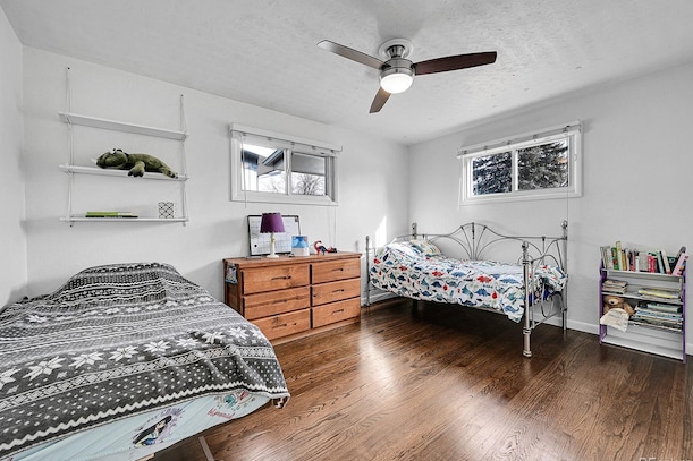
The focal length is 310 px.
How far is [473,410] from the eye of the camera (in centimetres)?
187

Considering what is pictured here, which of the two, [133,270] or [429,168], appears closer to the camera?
[133,270]

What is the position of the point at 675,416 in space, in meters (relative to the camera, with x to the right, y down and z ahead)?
(1.88, 1.06, 1.76)

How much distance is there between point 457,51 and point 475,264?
2.22 m

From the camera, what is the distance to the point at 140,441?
3.57ft

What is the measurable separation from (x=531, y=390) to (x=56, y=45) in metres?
4.13

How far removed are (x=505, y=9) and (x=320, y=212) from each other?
2663 mm

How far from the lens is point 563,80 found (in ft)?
9.25

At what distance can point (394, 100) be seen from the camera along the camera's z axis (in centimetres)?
322

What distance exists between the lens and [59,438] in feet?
3.13

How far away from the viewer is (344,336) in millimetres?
3161

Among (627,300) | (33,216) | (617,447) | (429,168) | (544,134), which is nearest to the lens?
(617,447)

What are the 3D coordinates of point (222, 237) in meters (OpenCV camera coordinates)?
(-1.26, 0.07, 3.18)

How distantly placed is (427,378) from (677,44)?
3.09 meters

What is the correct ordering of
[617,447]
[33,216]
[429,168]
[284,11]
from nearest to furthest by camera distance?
1. [617,447]
2. [284,11]
3. [33,216]
4. [429,168]

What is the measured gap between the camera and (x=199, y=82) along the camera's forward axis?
2.84 metres

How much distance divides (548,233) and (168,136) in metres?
3.99

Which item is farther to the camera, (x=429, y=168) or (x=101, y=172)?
(x=429, y=168)

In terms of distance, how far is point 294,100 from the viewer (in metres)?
3.25

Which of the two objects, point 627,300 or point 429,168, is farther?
point 429,168

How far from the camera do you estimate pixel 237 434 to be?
1698 millimetres

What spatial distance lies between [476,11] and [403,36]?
475 millimetres

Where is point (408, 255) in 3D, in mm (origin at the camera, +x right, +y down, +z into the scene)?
(788, 314, 3918)
